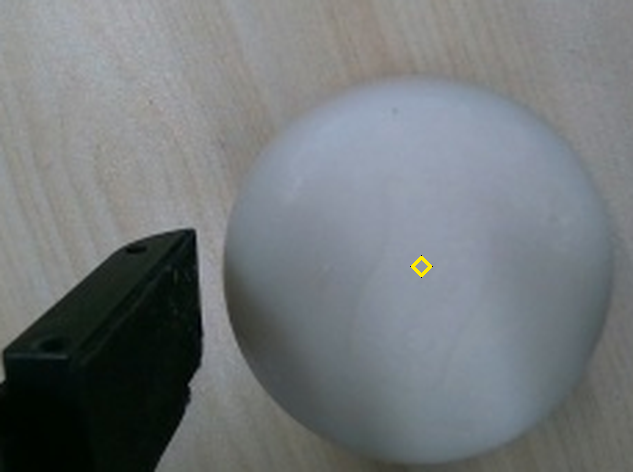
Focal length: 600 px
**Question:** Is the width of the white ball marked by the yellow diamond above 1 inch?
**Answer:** Yep.

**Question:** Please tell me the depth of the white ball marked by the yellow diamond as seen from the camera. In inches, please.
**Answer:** 3.8 inches.

